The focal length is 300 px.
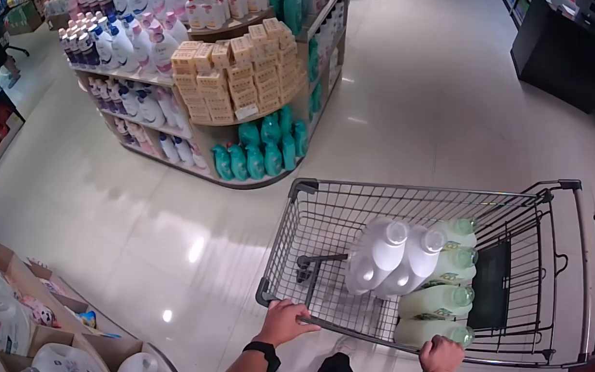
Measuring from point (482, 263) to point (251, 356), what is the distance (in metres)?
0.74

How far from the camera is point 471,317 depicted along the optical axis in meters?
0.74

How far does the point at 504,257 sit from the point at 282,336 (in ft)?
2.17

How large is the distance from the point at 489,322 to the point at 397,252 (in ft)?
1.24

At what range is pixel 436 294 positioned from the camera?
70.6 centimetres

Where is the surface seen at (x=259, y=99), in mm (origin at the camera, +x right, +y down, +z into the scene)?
(-148, -334, 1115)

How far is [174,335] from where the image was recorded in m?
1.31

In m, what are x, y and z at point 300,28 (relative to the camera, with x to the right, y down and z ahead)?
(0.008, -0.656, 1.118)

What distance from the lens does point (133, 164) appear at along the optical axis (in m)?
1.80

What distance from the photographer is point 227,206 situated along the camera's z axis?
1671 millimetres

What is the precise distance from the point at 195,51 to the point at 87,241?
146.6 cm

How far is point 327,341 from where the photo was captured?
1306 mm

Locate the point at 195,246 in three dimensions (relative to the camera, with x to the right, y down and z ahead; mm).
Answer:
(-555, 338, 1543)

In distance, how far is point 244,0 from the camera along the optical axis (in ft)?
2.98

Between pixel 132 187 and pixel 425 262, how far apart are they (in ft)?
5.67

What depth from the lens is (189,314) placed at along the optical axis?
4.408ft

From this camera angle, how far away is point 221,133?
139.7 centimetres
